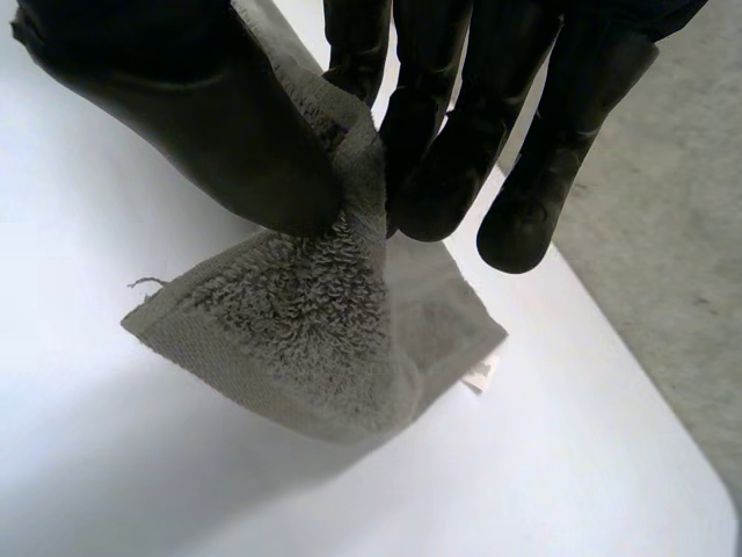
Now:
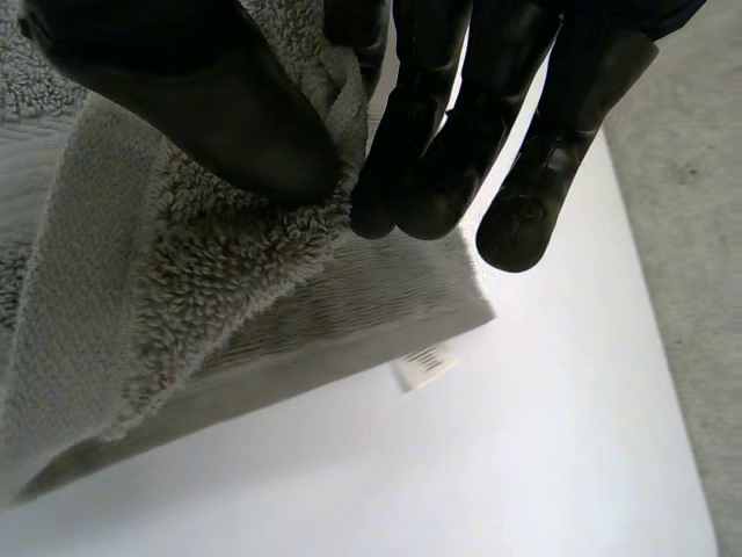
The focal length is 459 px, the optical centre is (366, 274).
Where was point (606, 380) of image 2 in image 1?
[577, 380]
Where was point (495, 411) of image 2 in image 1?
[493, 442]
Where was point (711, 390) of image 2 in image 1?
[666, 355]
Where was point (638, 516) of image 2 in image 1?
[645, 487]
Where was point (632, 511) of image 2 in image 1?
[638, 483]
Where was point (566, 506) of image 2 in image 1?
[579, 500]
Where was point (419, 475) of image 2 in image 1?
[450, 516]
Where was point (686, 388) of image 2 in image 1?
[648, 360]
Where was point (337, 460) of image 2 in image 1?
[383, 527]
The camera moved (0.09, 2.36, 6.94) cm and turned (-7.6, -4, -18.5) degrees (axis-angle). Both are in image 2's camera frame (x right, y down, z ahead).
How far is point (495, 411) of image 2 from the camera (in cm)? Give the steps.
Match in image 1: (493, 442)
Lens distortion: small
With the camera's turn undone = (493, 442) rotated by (7.6, 4, 18.5) degrees = (472, 414)
Shift in x = 472 - 495 = -23 px
Pixels from centre = 472 - 366 = 106 px
Depth = (focal length * move right - pixels from centre * move ahead) / shift = (459 * 0.09 - 106 * 6.94) / (-23) = (41.31 - 735.64) / (-23) = -694.33 / (-23) = 30.2 cm
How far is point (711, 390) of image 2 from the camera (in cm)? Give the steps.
Match in image 1: (666, 355)
Lens distortion: small
With the camera's turn undone = (666, 355) rotated by (7.6, 4, 18.5) degrees = (671, 394)
Shift in x = 671 - 711 = -40 px
Pixels from centre = 671 - 366 = 305 px
Depth = (focal length * move right - pixels from centre * move ahead) / shift = (459 * 0.09 - 305 * 6.94) / (-40) = (41.31 - 2116.7) / (-40) = -2075.39 / (-40) = 51.9 cm
